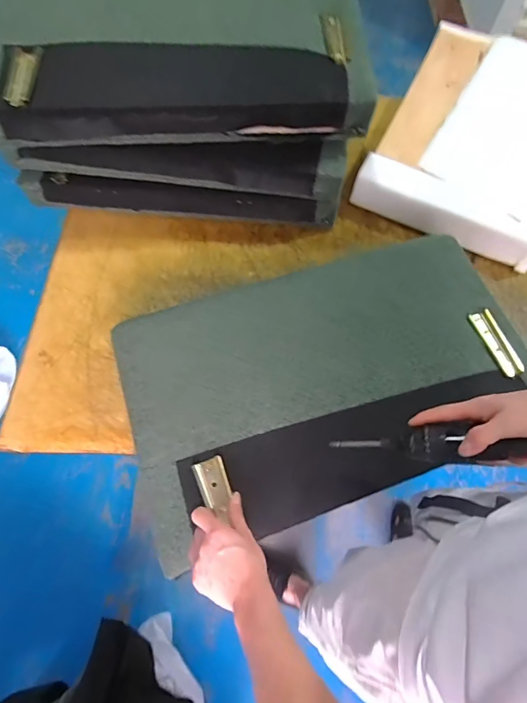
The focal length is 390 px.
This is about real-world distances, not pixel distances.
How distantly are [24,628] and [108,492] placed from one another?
0.44m

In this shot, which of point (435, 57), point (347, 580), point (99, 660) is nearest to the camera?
point (347, 580)

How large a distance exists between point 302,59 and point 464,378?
0.66 m

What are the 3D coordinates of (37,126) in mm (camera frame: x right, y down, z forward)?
(-414, -412, 700)

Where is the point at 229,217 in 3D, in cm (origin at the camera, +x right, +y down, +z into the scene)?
(-8.1, -32.7, 93.7)

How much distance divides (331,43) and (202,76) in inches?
10.16

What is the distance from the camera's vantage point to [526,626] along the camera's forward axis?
1.063 feet

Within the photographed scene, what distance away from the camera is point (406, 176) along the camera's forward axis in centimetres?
91.9

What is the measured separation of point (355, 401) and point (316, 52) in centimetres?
67.0

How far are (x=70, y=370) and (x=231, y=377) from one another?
35.9 centimetres

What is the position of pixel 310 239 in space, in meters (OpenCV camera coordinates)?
(0.116, -0.276, 0.952)

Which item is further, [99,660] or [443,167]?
[99,660]

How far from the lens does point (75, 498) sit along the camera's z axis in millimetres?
1359

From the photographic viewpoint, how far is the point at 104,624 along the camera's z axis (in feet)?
3.79

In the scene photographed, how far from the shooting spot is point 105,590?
4.184 feet

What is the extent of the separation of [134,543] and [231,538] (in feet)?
3.13

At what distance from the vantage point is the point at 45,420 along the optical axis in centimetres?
76.3

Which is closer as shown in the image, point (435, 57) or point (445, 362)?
point (445, 362)

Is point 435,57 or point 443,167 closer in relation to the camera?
point 443,167

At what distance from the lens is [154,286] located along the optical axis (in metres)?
0.88

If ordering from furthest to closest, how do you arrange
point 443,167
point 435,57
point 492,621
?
point 435,57, point 443,167, point 492,621

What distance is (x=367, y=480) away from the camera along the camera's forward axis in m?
0.64

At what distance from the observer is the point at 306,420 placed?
2.192 ft
